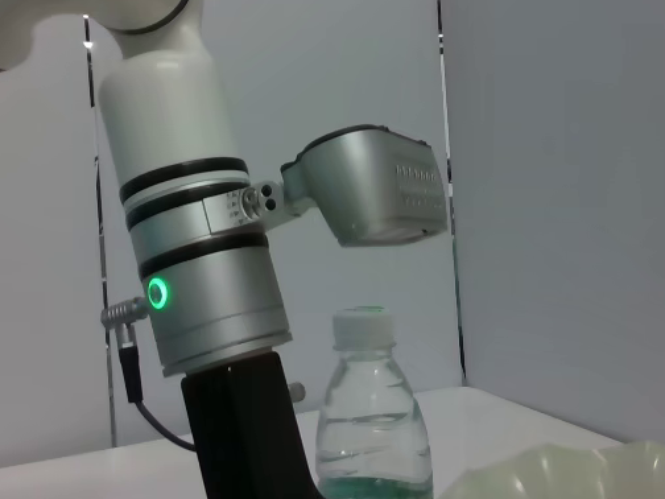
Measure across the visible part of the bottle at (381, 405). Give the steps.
True size ~ 5.1 cm
Edges: (322, 405), (418, 405)
Size in pixels = 418 - 322 = 96 px
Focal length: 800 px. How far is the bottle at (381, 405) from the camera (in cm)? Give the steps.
Distance from the camera = focal length * true size / size in pixels = 800 * 5.1 / 96 = 42.5 cm
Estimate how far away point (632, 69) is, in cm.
70.2
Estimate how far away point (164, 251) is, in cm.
34.8
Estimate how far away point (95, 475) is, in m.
0.723
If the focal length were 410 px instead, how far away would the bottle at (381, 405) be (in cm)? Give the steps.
Distance from the camera = focal length * true size / size in pixels = 410 * 5.1 / 96 = 21.8 cm
